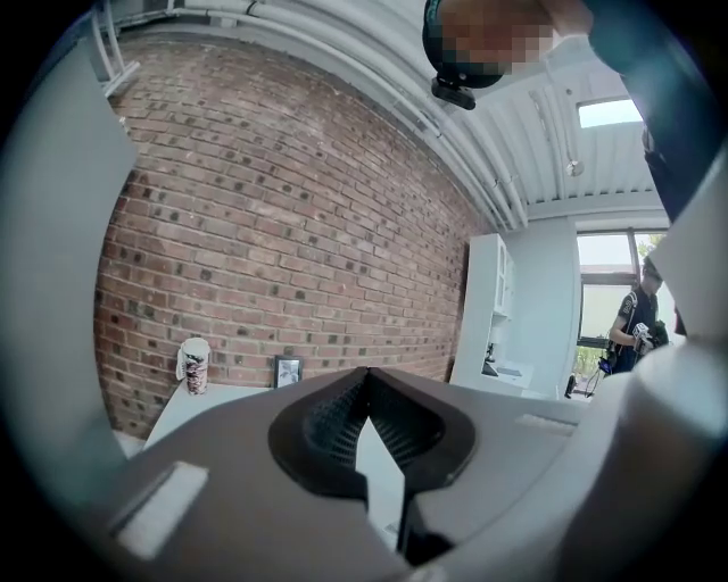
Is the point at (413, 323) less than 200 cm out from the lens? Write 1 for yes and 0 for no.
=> 1
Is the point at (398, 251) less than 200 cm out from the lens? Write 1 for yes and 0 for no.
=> 1
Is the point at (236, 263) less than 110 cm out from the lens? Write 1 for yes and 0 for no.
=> 1
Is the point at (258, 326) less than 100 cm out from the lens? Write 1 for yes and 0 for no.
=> 1
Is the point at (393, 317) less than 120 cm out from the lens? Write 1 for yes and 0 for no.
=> 1
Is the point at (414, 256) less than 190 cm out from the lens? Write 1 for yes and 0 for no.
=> 1
